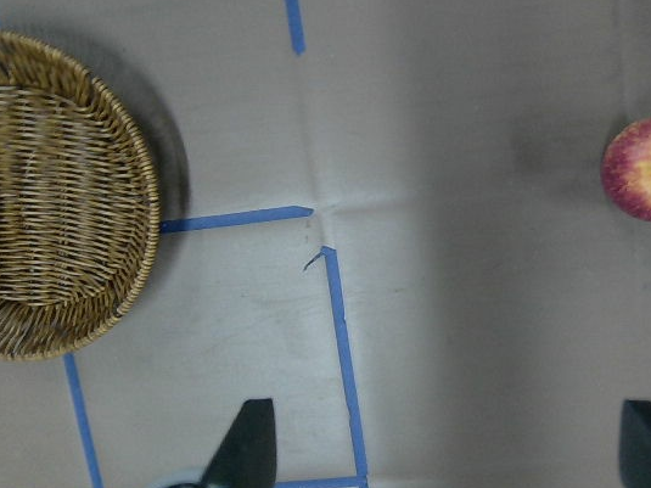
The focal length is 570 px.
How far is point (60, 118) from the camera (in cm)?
43.9
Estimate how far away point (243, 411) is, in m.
0.135
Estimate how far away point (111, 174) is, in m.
0.444
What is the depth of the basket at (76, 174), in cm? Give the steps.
Actual span ≈ 21.1 cm
Edges: (77, 62), (77, 348)
Span in pixels = 348 - 62 = 286 px
Distance from the camera = focal length × actual span / span in pixels = 570 × 21.1 / 286 = 42.1 cm
